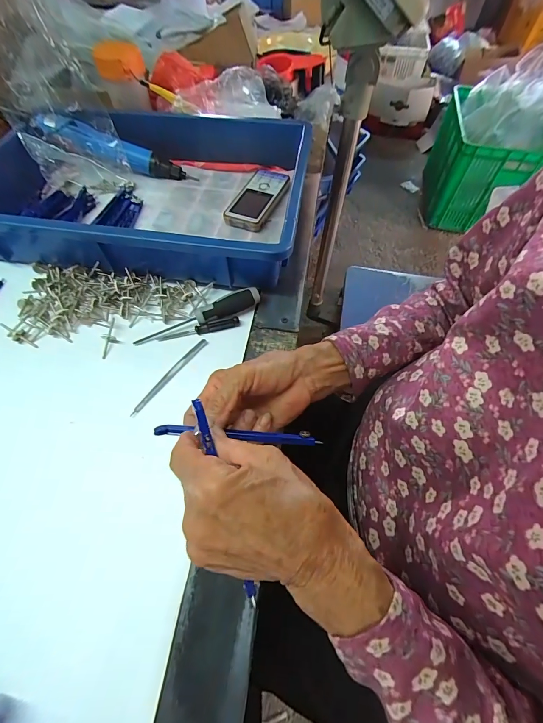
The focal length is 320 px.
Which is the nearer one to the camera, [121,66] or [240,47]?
[121,66]

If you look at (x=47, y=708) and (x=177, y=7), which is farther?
(x=177, y=7)

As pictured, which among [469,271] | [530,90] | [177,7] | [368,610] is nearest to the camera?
[368,610]

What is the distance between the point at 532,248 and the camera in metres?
0.183

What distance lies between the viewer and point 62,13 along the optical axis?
0.638 metres

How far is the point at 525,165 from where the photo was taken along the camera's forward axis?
130.1 cm

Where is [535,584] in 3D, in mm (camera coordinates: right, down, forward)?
(115, 97, 140)

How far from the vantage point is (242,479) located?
0.158 meters

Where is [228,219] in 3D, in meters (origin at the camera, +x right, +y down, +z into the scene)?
(-0.060, -0.198, 0.450)

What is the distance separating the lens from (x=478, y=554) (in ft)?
0.549

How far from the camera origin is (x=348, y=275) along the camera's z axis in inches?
47.00

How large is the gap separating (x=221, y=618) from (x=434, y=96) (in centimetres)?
275.5

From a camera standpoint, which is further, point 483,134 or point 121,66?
point 483,134

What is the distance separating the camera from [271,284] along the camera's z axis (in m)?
0.397

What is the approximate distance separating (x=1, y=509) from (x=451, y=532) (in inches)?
14.42

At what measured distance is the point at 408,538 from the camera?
9.38 inches

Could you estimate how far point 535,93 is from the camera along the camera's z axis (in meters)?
1.430

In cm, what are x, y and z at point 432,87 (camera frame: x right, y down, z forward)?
(99.3, -168.9, 197.7)

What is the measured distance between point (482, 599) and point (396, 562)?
0.231 feet

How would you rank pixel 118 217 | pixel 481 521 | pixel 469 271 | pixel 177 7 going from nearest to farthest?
1. pixel 481 521
2. pixel 469 271
3. pixel 118 217
4. pixel 177 7

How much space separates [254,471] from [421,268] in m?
1.531

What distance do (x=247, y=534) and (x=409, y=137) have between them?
278.8 cm

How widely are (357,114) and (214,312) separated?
600 millimetres
